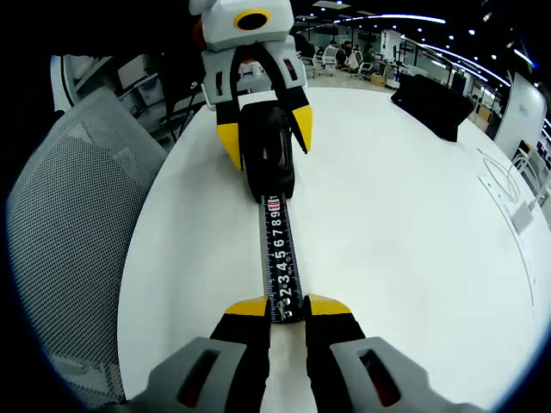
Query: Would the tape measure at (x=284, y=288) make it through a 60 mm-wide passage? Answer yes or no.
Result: yes
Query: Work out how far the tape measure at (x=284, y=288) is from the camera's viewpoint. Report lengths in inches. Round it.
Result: ~5 in
